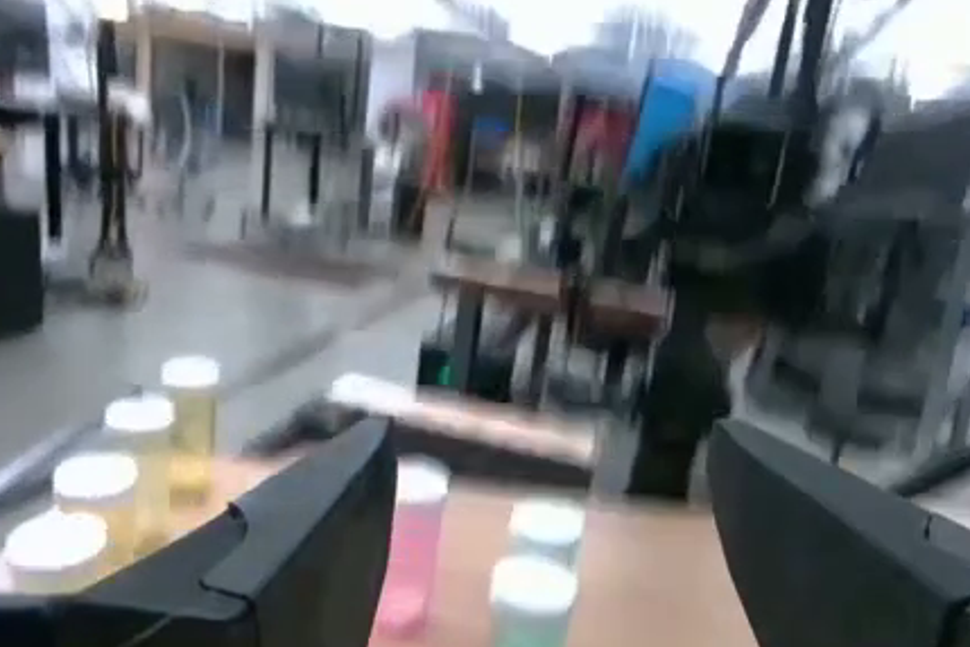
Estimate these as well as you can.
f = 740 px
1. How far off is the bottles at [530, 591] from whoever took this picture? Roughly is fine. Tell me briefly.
It's 9 in away.
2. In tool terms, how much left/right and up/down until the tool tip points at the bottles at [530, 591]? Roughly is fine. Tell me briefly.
It needs 0 in to the left and 4 in down.
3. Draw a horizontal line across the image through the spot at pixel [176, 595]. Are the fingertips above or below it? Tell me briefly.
The fingertips appear above the spot at pixel [176, 595] in the image.
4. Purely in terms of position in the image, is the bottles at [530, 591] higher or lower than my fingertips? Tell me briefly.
The bottles at [530, 591] is lower in the image.
